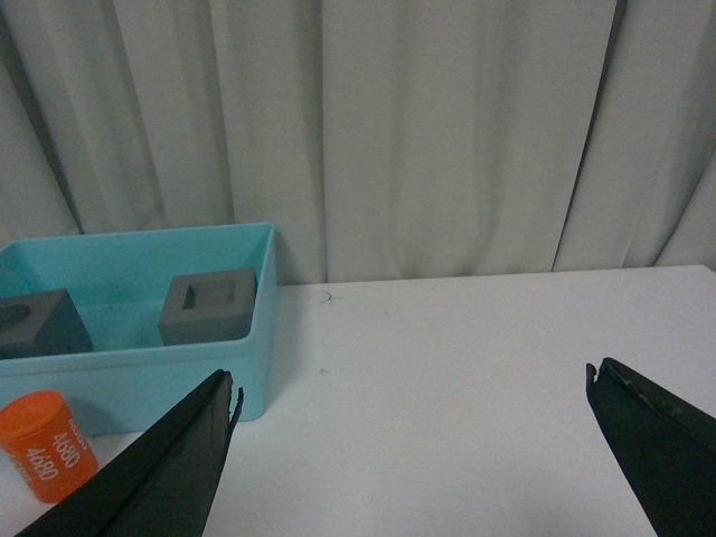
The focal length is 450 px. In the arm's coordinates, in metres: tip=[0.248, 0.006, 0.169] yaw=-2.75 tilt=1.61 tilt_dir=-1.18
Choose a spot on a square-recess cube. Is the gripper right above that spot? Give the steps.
Square-recess cube: at (207, 308)
Going straight down, the gripper lands: below the picture
Gap right in the picture ≈ -0.163 m
Gap up in the picture ≈ 0.290 m
Picture right, in the arm's axes = (cos(yaw), sin(yaw)) = (cos(-2.75), sin(-2.75)) = (-0.924, -0.382)
Picture up, in the arm's axes = (-sin(yaw), cos(yaw)) = (0.382, -0.924)
Move = gap right × picture right + gap up × picture up = -0.163 × (-0.924, -0.382) + 0.290 × (0.382, -0.924) = (0.261, -0.206) m
Target = tip + move = (0.248, 0.006) + (0.261, -0.206) = (0.509, -0.200) m
Length of the move = √(0.261² + (-0.206)²) = 0.333 m
Lined up (within 0.02 m)? 0.333 ≥ 0.02, so no
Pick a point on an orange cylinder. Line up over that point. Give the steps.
Orange cylinder: at (43, 441)
Going straight down, the gripper lands: below the picture
Gap right in the picture ≈ -0.245 m
Gap up in the picture ≈ 0.149 m
Picture right, in the arm's axes = (cos(yaw), sin(yaw)) = (cos(-2.75), sin(-2.75)) = (-0.924, -0.382)
Picture up, in the arm's axes = (-sin(yaw), cos(yaw)) = (0.382, -0.924)
Move = gap right × picture right + gap up × picture up = -0.245 × (-0.924, -0.382) + 0.149 × (0.382, -0.924) = (0.283, -0.044) m
Target = tip + move = (0.248, 0.006) + (0.283, -0.044) = (0.531, -0.038) m
Length of the move = √(0.283² + (-0.044)²) = 0.286 m
Already lined up (within 0.02 m)? 0.286 ≥ 0.02, so no
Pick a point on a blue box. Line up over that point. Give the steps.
Blue box: at (120, 386)
Going straight down, the gripper lands: below the picture
Gap right in the picture ≈ -0.217 m
Gap up in the picture ≈ 0.208 m
Picture right, in the arm's axes = (cos(yaw), sin(yaw)) = (cos(-2.75), sin(-2.75)) = (-0.924, -0.382)
Picture up, in the arm's axes = (-sin(yaw), cos(yaw)) = (0.382, -0.924)
Move = gap right × picture right + gap up × picture up = -0.217 × (-0.924, -0.382) + 0.208 × (0.382, -0.924) = (0.280, -0.109) m
Target = tip + move = (0.248, 0.006) + (0.280, -0.109) = (0.528, -0.103) m
Length of the move = √(0.280² + (-0.109)²) = 0.300 m
Already lined up (within 0.02 m)? 0.300 ≥ 0.02, so no
